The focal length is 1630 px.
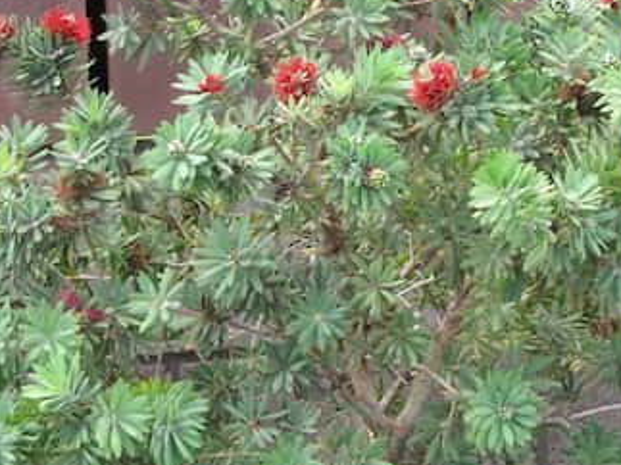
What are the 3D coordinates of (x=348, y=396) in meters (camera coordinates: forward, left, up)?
(2.94, -0.07, -0.29)

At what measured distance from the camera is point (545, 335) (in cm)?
286

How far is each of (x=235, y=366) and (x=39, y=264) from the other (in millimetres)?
399

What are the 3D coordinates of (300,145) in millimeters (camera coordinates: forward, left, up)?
(2590, 15, 139)

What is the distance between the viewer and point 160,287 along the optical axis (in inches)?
104

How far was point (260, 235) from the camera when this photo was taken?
2708 mm

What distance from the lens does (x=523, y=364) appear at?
109 inches

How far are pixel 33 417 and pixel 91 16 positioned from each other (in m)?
1.70

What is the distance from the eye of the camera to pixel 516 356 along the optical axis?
2.77 meters

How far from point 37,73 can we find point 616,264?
42.7 inches

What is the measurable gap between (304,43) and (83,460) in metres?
0.84

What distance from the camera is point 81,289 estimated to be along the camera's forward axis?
2.85 meters

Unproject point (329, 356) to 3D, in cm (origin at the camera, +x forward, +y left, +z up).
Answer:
(277, -3, -21)

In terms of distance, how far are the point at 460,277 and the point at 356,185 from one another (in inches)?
18.1

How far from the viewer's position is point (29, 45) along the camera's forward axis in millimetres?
2875

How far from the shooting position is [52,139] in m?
3.98

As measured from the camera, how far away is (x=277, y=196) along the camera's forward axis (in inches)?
105

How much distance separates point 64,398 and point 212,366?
471 millimetres
